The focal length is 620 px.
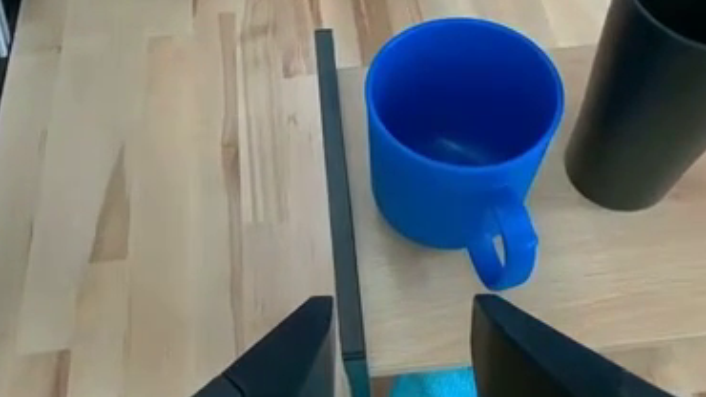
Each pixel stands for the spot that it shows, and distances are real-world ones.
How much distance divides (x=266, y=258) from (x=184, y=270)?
0.219 feet

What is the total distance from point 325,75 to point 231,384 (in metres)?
0.305

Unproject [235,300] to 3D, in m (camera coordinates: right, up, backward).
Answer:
(-0.092, -0.080, -0.484)

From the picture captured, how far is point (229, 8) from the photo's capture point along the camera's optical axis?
25.61 inches

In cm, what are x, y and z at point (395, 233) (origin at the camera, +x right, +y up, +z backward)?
(2.3, -1.9, -34.0)

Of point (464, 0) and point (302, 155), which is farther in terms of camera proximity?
point (464, 0)

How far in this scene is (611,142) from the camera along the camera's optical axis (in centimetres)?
30.3

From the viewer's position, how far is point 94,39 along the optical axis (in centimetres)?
64.0

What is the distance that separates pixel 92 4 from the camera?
666 mm

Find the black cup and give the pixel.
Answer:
(693,62)

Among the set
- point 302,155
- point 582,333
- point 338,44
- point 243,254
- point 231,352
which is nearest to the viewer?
point 582,333

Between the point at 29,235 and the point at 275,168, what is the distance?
0.215 m

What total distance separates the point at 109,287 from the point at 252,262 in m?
0.116

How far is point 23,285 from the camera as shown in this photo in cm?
49.6

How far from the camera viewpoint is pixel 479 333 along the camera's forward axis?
0.328 feet

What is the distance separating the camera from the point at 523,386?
81mm

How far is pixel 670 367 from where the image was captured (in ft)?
1.452

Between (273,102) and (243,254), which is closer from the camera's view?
(243,254)
